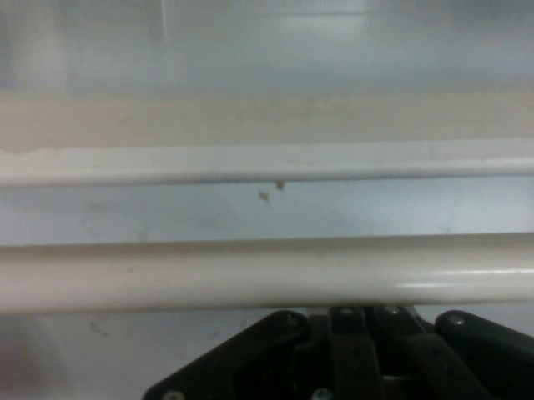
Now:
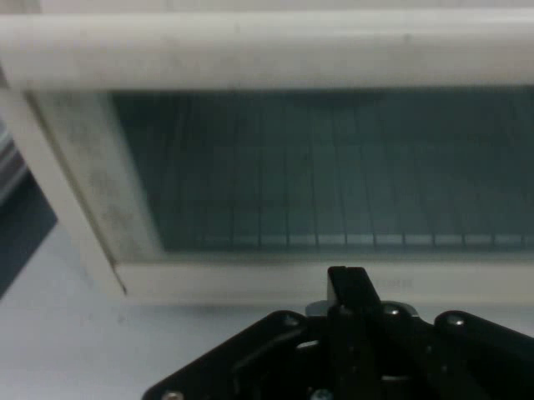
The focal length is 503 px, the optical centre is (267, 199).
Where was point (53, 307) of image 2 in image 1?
out of view
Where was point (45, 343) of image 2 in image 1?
out of view
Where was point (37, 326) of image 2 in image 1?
out of view
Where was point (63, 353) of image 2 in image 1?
out of view
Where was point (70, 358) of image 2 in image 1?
out of view
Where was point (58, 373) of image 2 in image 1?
out of view
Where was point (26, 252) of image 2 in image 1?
out of view
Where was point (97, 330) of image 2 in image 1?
out of view
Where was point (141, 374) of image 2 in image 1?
out of view
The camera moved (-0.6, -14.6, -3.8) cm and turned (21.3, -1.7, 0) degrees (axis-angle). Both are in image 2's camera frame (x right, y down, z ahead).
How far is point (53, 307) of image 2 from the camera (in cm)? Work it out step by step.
Same point in image 1: out of view, so can't triangulate
Depth by eye ≈ 41.1 cm
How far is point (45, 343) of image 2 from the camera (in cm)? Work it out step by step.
Same point in image 1: out of view, so can't triangulate
Depth by eye ≈ 39.1 cm
